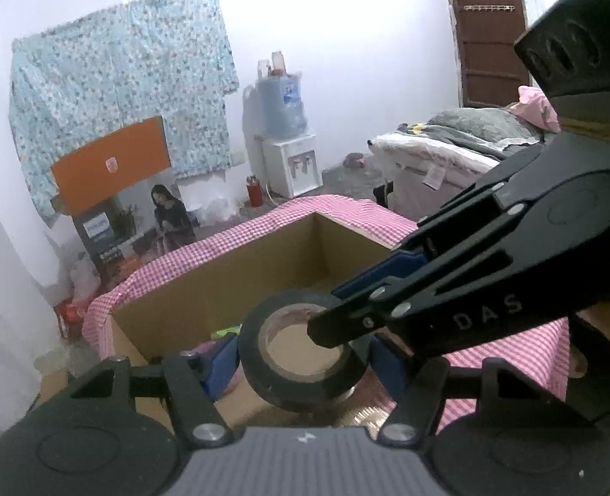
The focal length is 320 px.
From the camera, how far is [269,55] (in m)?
1.659

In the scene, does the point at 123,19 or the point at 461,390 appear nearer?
the point at 461,390

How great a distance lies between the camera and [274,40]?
1631mm

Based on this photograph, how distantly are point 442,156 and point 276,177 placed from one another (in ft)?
4.363

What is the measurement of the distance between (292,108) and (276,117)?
10.5cm

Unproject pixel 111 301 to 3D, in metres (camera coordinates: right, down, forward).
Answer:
(-0.332, 0.088, 0.480)

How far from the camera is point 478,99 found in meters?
2.472

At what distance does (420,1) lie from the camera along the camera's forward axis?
1.969m

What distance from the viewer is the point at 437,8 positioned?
2074mm

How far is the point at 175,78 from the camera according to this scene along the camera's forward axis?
1479mm

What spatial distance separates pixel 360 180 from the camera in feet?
6.446

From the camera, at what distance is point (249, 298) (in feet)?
1.396

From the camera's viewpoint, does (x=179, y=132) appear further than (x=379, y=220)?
Yes

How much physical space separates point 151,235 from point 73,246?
717 millimetres

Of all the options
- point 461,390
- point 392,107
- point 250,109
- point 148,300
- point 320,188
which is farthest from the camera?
point 392,107

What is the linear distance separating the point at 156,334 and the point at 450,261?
371mm

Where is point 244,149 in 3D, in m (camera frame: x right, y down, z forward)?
(-0.359, -0.590, 1.844)

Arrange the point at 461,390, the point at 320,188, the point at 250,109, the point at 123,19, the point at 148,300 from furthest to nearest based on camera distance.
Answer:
the point at 320,188, the point at 250,109, the point at 123,19, the point at 148,300, the point at 461,390

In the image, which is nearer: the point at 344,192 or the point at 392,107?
the point at 344,192

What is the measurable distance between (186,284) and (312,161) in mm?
1624

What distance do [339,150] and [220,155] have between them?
32.36 inches

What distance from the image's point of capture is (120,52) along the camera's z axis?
1266 millimetres

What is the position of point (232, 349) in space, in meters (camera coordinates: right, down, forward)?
(-0.031, 0.042, 0.130)
